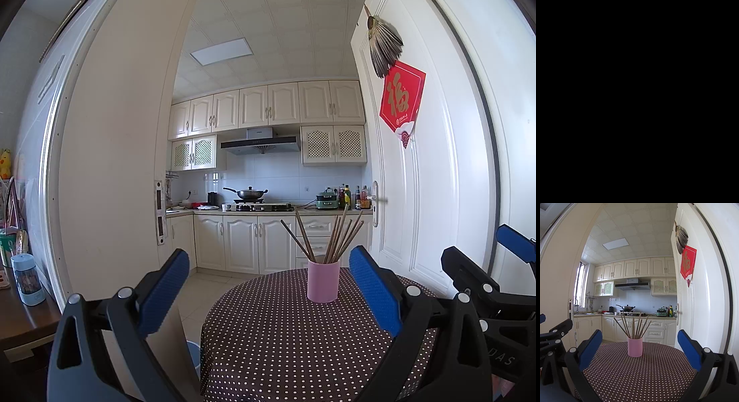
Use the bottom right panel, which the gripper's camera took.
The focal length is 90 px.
**Question:** Can you tell how far the table at 640,376 is from the camera? Roughly is fine.
**Answer:** about 29 centimetres

**Question:** whether the cup at 635,347 is farther from the viewer than the spot at 634,266
Yes or no?
**Answer:** no

**Question:** Looking at this photo, is the spot at 640,230 farther from the camera than the spot at 593,263? Yes or no?
**Answer:** no

**Question:** Between the spot at 564,311 and the spot at 604,303, which is at greater depth?
**Answer:** the spot at 604,303

**Question:** Could you estimate how far the spot at 570,269 is from the camera? Roughly is fine.
**Answer:** about 42 centimetres

**Question:** Camera-to-spot at 591,313 range? Roughly is fine.
**Answer:** about 247 centimetres

**Question:** In three-dimensional space, how far apart are the table at 640,376 and the spot at 593,263? Roughly is fine.
**Answer:** about 315 centimetres

